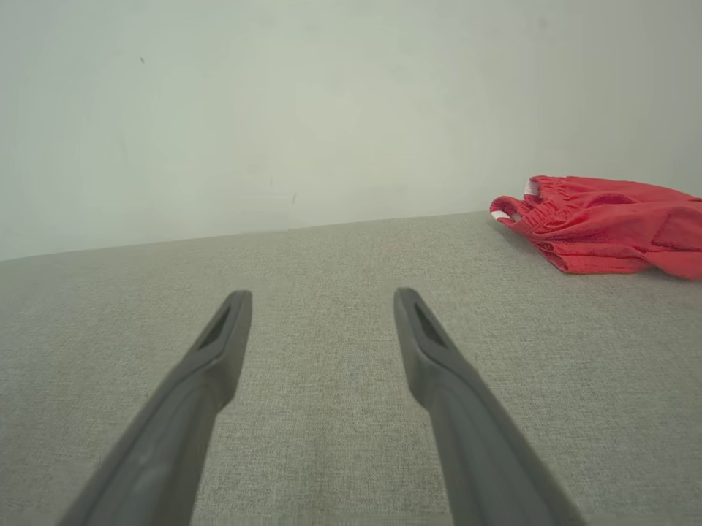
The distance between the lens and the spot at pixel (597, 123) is 546 millimetres.
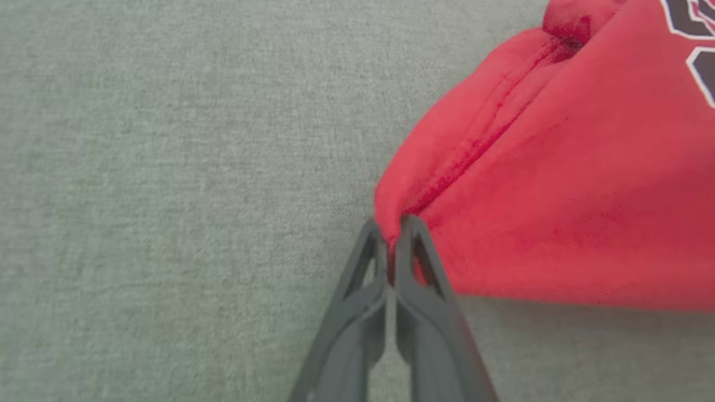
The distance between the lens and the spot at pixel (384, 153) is 175 millimetres.
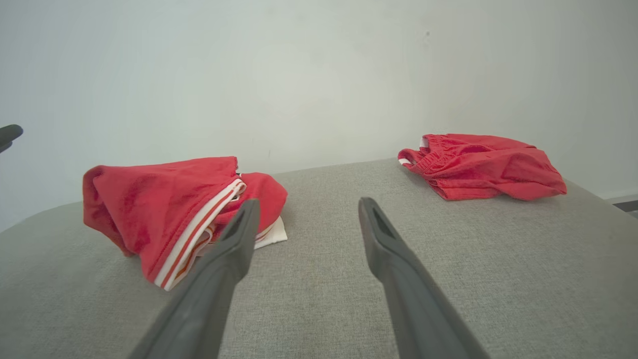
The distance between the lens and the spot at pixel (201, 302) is 61 millimetres.
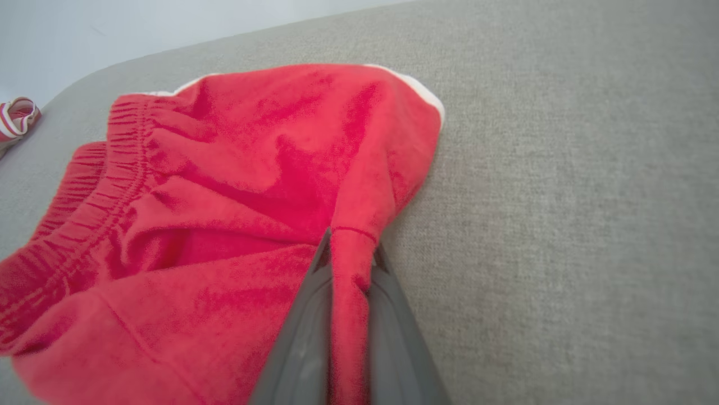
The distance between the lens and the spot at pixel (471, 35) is 169 millimetres.
